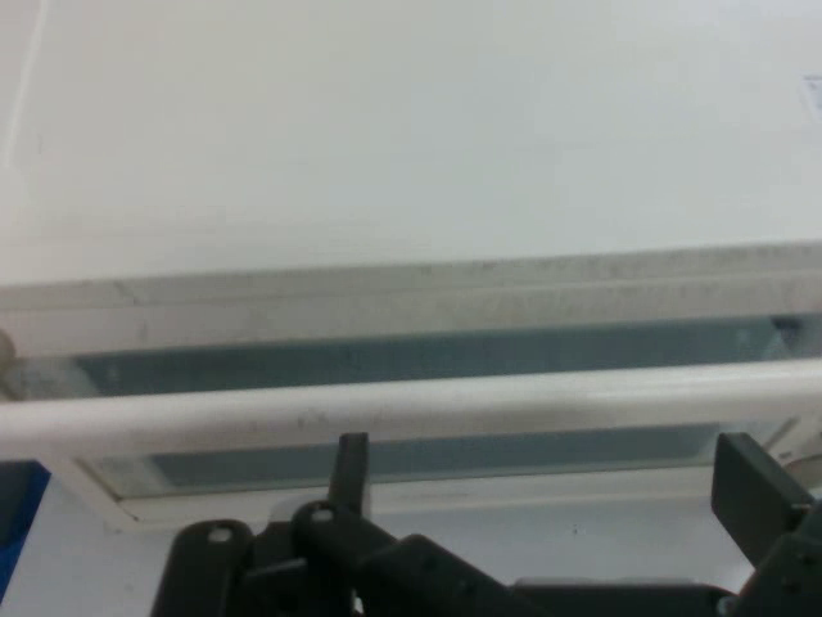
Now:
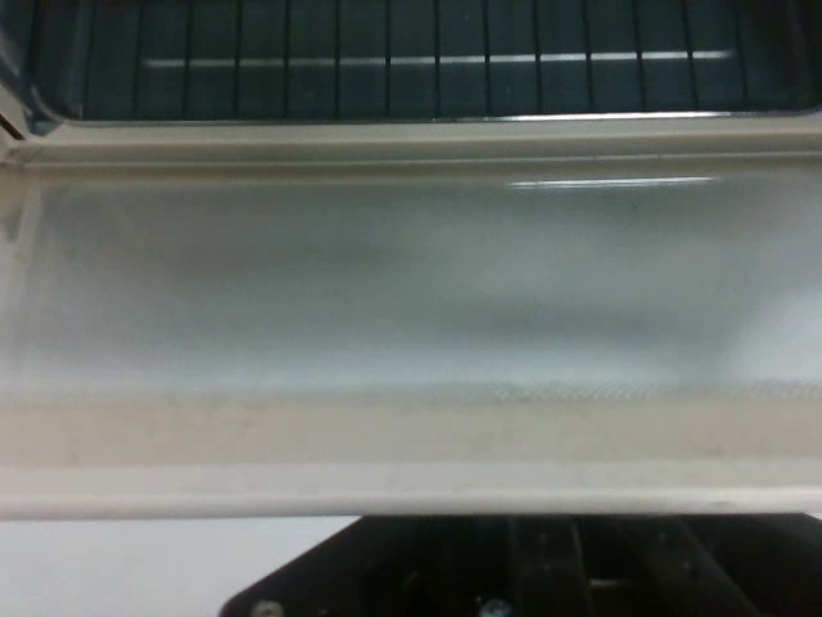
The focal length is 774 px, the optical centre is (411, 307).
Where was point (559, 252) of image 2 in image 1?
[528, 558]
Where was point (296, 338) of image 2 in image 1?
out of view
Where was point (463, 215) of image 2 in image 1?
[457, 531]
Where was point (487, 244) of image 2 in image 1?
[476, 553]
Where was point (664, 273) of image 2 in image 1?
[604, 571]
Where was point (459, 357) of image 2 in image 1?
out of view
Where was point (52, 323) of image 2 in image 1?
out of view
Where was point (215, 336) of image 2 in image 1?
out of view
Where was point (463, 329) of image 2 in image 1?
out of view
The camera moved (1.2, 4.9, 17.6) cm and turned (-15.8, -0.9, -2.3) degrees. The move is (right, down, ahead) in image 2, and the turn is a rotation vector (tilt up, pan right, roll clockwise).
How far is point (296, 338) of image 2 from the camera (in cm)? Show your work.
Match in image 1: out of view, so can't triangulate
Depth ≈ 37.0 cm
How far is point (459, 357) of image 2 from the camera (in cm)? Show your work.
Match in image 1: out of view, so can't triangulate
Depth ≈ 36.6 cm
